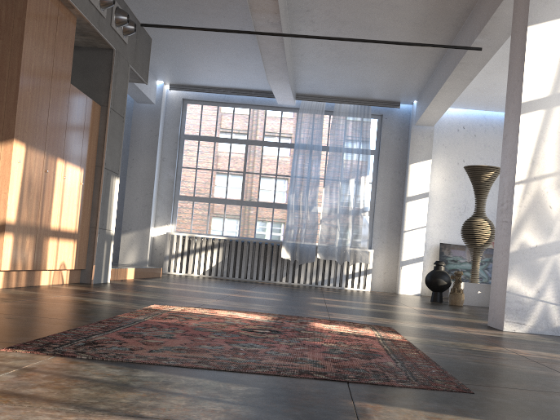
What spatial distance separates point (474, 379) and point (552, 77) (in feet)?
13.6

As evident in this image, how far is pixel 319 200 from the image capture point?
15295mm

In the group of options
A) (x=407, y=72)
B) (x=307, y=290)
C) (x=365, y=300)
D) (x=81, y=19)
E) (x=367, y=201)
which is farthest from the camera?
(x=367, y=201)

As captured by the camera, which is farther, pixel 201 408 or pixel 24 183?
pixel 24 183

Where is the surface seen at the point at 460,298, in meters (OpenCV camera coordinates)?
(2.80, 1.36, 11.04)

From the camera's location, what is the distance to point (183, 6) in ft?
34.6

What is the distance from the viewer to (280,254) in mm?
14925

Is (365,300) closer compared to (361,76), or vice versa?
(365,300)

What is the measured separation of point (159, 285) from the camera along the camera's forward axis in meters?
9.42

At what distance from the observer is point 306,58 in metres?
12.6

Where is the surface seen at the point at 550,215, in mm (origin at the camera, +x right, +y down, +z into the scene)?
(2371, 50, 6278)

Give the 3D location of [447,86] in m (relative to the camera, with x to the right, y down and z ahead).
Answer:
(2.68, -1.98, 11.59)

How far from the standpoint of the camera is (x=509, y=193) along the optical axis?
649 cm

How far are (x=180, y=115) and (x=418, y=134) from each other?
5.04m

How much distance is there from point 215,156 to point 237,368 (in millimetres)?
12900

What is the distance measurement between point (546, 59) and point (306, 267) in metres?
9.06

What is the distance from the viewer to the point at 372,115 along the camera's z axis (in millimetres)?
15379

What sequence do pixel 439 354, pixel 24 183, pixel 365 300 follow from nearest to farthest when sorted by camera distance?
pixel 439 354
pixel 24 183
pixel 365 300

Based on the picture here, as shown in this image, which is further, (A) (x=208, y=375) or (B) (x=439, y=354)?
(B) (x=439, y=354)

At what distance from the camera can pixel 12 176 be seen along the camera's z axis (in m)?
6.18

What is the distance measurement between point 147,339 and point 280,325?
1.43 m

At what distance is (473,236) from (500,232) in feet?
18.2

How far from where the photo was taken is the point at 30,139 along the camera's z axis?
650cm
